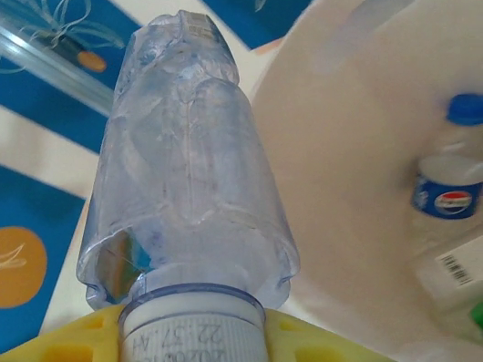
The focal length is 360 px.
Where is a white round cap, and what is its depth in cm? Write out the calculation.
Position in the image: (194, 355)
Edge pixels: (121, 351), (266, 351)
Apparent size = 266 - 121 = 145 px
Physical size ≈ 2.8 cm
Distance from the camera = focal length * physical size / apparent size = 360 * 2.8 / 145 = 7.0 cm
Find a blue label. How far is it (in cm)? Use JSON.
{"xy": [445, 201], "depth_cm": 33.6}
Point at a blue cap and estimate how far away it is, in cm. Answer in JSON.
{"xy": [466, 108], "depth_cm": 30.9}
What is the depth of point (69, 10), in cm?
60.2
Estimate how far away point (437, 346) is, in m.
0.368
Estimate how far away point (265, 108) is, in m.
0.261
